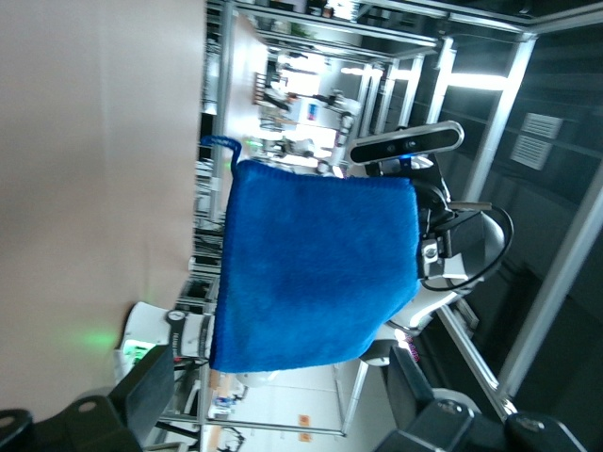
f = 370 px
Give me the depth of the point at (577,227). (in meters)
roughly 0.952 m
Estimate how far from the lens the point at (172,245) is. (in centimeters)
roughly 128.3 cm
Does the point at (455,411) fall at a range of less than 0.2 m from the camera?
yes
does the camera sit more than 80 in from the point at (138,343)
no
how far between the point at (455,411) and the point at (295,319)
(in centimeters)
roughly 14.1 cm
